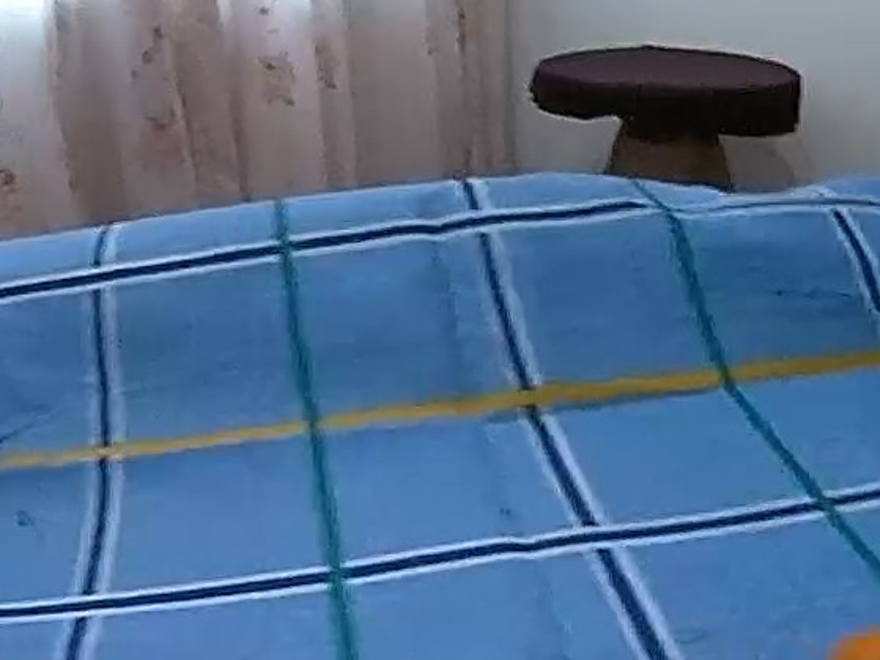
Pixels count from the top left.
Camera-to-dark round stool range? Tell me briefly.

About 188.5cm from the camera.

